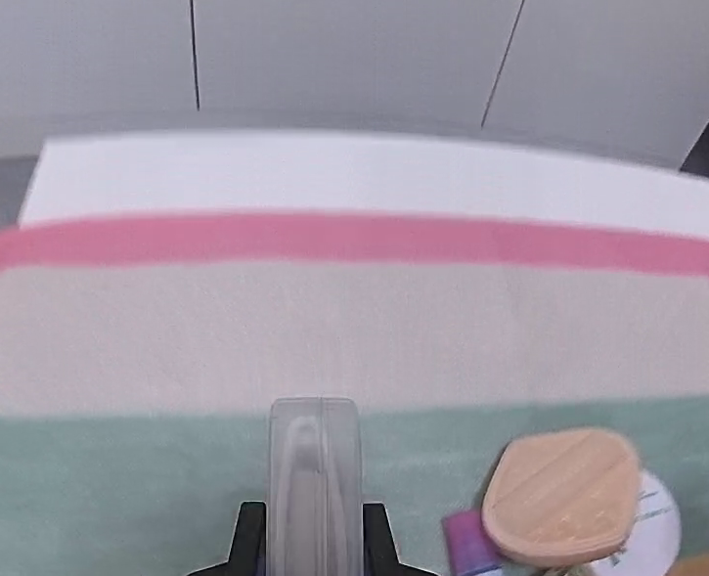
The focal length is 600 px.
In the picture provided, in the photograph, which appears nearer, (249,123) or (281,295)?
(281,295)

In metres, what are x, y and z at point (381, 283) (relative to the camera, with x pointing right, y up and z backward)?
(0.014, 0.003, -0.298)

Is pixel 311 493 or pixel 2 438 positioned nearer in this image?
pixel 311 493

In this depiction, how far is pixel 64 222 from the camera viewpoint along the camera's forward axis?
0.971ft

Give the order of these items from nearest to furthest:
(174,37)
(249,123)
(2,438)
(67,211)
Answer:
(2,438) < (67,211) < (174,37) < (249,123)

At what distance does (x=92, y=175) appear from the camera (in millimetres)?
319

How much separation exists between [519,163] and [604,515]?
0.773ft

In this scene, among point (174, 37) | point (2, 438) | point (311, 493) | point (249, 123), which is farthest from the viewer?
point (249, 123)

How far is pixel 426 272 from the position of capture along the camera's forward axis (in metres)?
0.307

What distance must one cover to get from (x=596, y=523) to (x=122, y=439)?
19.4 centimetres

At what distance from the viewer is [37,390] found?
23.8 centimetres

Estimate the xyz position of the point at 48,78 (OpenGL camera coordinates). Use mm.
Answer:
(-470, 347, -824)

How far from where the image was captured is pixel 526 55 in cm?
87.2

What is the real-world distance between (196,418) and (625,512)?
0.179m

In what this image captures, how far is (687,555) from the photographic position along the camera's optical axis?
23.4 cm

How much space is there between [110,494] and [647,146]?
3.604ft

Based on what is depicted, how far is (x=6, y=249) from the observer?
0.281 metres

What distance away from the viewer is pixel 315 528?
96 millimetres

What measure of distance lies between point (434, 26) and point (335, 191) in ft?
2.007

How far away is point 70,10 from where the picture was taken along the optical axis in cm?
73.5

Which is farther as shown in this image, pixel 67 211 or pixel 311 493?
pixel 67 211

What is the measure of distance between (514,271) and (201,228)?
0.545 feet

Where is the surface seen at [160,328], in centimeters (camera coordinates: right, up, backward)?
(-8.9, -1.7, -26.6)
